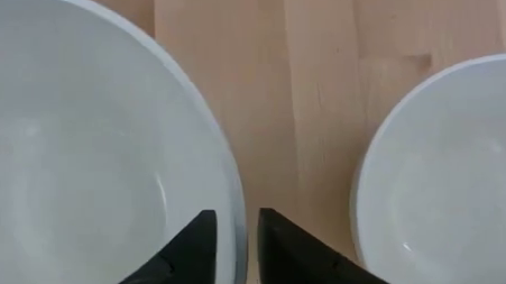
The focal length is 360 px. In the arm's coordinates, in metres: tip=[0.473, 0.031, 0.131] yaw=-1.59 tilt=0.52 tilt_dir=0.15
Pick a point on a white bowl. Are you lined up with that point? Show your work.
White bowl: at (38, 158)
Going straight down, the gripper lands at: (241, 224)
Offset right in the image: about -0.094 m
Offset up in the image: about 0.031 m
Image right, in the arm's axes = (cos(yaw), sin(yaw)) = (cos(-1.59), sin(-1.59)) = (-0.019, -1.000)
Image up, in the arm's axes = (-sin(yaw), cos(yaw)) = (1.000, -0.019)
Move = offset right * image right + offset up * image up = -0.094 * (-0.019, -1.000) + 0.031 * (1.000, -0.019) = (0.033, 0.093) m
New position = tip + move = (0.473, 0.031) + (0.033, 0.093) = (0.506, 0.124) m
Length of the move = sqrt(0.033^2 + 0.093^2) = 0.099 m
Lined up (within 0.02 m)? 0.099 >= 0.02, so no
